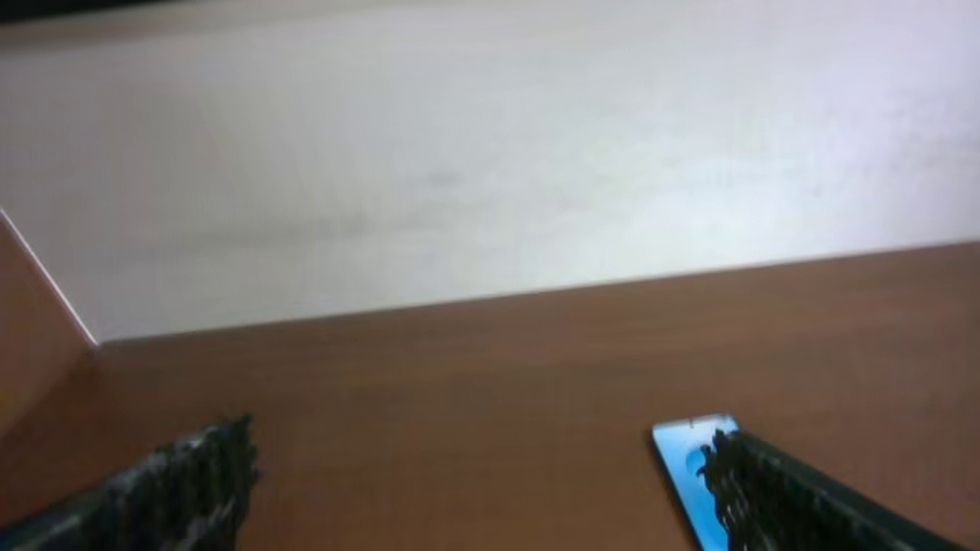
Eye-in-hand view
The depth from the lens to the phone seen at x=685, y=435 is 42.1cm.
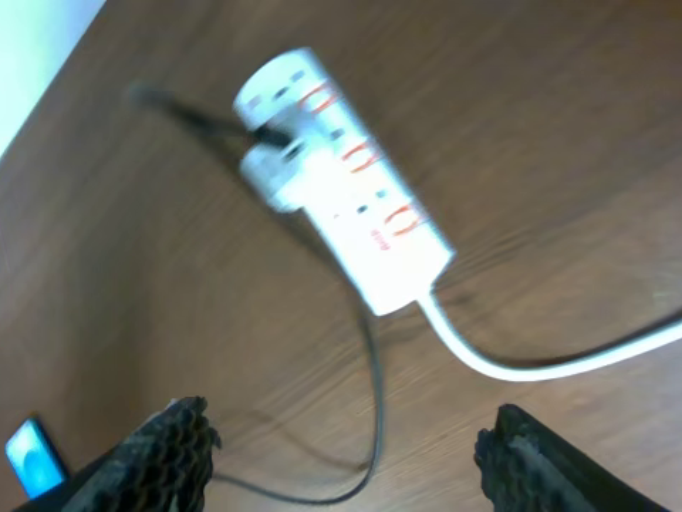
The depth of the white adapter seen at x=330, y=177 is 33.0cm.
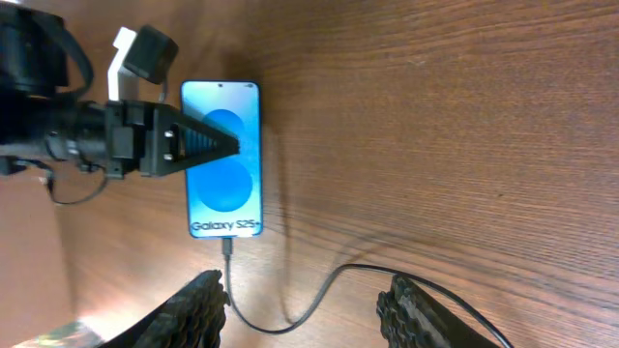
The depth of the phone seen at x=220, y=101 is 30.2cm.
